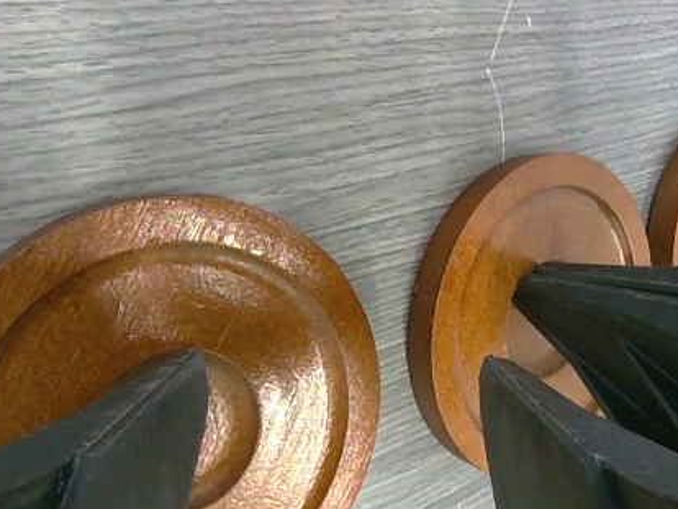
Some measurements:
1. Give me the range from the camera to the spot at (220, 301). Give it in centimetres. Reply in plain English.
About 14.7 cm.
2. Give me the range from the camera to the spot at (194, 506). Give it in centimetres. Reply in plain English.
About 14.8 cm.
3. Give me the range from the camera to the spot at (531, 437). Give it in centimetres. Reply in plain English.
About 10.3 cm.
